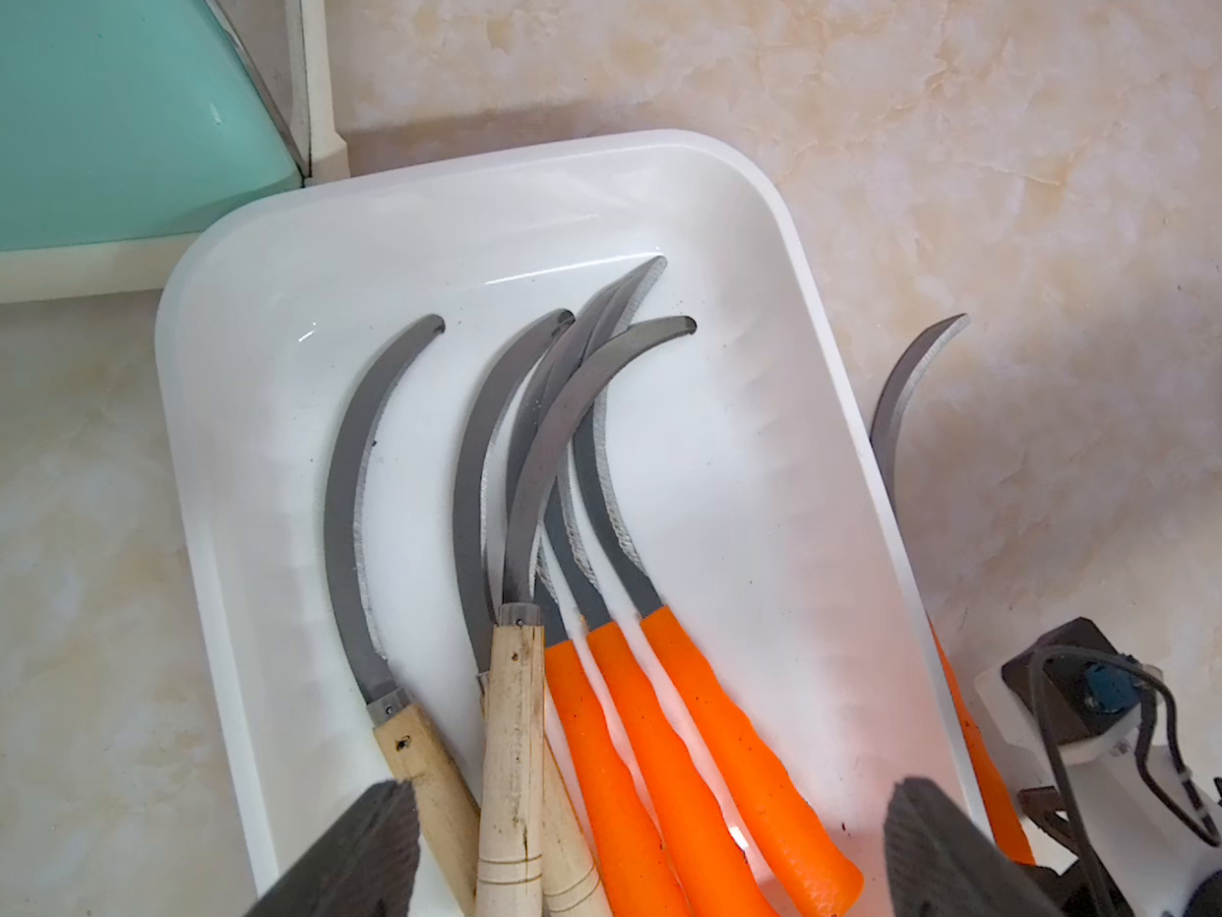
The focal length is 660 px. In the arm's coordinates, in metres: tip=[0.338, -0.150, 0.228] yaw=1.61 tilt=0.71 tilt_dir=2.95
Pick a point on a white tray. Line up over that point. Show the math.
White tray: at (482, 241)
Where the gripper would land: (554, 675)
Offset right in the picture ~ -0.038 m
Offset up in the picture ~ 0.177 m
Picture right, in the arm's axes = (cos(yaw), sin(yaw)) = (cos(1.61), sin(1.61)) = (-0.039, 0.999)
Picture up, in the arm's axes = (-sin(yaw), cos(yaw)) = (-0.999, -0.039)
Move = offset right * picture right + offset up * picture up = -0.038 * (-0.039, 0.999) + 0.177 * (-0.999, -0.039) = (-0.175, -0.045) m
Target = tip + move = (0.338, -0.150) + (-0.175, -0.045) = (0.163, -0.195) m
Distance to move = sqrt((-0.175)**2 + (-0.045)**2) = 0.181 m
Lined up already (within 0.02 m)? 0.181 >= 0.02, so no
